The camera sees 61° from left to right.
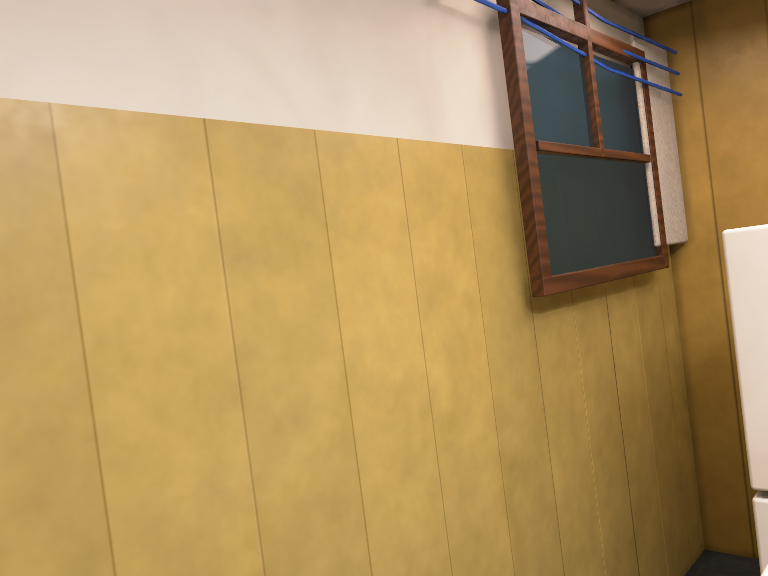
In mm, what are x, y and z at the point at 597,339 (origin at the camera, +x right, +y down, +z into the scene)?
(844, 204, 2570)

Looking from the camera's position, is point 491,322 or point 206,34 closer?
point 206,34

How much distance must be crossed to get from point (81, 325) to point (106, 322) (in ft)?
0.14

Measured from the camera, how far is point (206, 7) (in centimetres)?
134.6

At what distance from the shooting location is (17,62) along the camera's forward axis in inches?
42.04

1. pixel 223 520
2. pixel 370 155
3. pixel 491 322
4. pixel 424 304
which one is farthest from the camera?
pixel 491 322

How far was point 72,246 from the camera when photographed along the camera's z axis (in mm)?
1110

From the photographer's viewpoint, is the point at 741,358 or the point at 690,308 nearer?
the point at 741,358

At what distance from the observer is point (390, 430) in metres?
1.66

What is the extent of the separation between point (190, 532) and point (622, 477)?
1967 mm

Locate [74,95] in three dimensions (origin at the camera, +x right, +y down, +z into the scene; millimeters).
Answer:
(-539, -335, 1132)

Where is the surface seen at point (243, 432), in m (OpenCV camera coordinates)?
(-0.288, 0.296, 1.333)

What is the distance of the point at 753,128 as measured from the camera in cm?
294.6

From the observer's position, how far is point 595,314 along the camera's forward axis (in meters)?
2.57

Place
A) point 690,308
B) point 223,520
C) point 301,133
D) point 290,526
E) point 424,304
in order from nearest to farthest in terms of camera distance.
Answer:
point 223,520, point 290,526, point 301,133, point 424,304, point 690,308

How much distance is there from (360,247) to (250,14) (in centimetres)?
58.6

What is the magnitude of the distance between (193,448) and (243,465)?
4.89 inches

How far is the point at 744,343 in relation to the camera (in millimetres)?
1760

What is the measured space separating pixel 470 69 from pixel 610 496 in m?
1.70

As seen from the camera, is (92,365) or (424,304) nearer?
(92,365)

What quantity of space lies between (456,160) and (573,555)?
144.4cm

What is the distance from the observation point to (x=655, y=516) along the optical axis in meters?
2.86

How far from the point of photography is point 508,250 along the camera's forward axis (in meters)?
2.13
